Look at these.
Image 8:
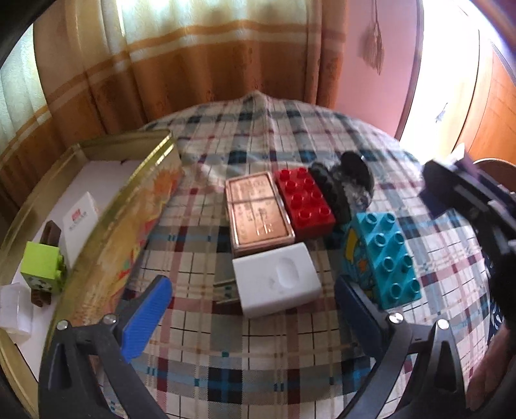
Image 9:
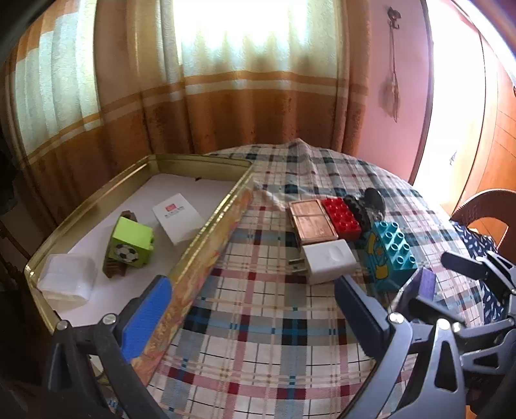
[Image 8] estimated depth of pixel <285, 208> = 0.148 m
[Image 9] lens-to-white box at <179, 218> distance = 0.195 m
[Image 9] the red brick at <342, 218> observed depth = 0.216 m
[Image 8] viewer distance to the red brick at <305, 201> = 0.146 m
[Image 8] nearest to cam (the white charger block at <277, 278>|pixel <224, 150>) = the white charger block at <277, 278>
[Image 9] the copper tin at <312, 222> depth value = 0.215 m
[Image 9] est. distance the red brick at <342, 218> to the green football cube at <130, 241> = 0.227 m
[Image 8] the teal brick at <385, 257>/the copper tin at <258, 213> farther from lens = the copper tin
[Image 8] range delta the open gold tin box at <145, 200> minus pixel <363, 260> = 0.035 m
